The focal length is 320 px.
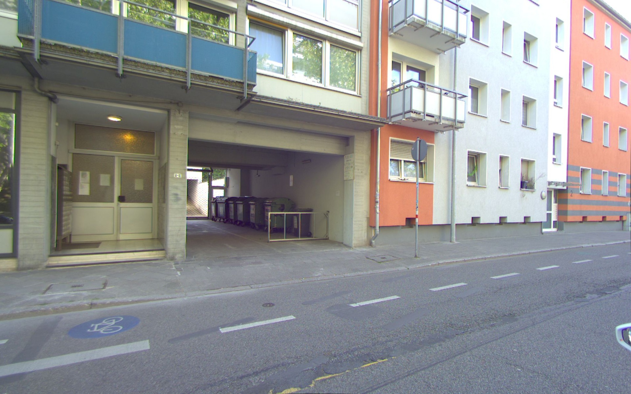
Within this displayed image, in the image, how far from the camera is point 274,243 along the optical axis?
9.79 meters

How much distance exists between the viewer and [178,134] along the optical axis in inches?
294

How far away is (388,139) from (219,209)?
1126 centimetres

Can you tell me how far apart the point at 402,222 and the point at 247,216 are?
26.5 ft

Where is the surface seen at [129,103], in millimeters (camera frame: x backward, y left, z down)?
(-7230, 4210, -2054)

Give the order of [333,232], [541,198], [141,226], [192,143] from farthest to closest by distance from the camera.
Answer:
[541,198] → [192,143] → [333,232] → [141,226]

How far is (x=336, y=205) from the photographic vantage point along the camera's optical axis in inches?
437

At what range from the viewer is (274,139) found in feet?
30.6

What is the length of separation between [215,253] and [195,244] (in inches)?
56.6

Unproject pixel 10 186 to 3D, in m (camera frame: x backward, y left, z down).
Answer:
(-6.21, 5.91, -0.23)

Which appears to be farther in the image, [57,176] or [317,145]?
[317,145]

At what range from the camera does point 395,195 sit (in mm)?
10738

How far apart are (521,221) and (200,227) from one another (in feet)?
48.0

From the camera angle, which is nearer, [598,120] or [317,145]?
[317,145]

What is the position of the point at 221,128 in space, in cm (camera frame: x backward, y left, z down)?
(-851, 255, -178)

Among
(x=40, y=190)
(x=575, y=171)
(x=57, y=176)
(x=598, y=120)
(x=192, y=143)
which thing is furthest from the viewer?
(x=598, y=120)

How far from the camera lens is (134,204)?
364 inches

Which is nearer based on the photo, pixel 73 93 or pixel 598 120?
pixel 73 93

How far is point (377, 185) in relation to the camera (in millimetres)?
10342

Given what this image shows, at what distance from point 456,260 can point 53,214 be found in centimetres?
969

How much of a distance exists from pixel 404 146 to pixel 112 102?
870cm

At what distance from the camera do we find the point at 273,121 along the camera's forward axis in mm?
8769

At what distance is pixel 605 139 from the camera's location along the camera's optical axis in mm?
19287
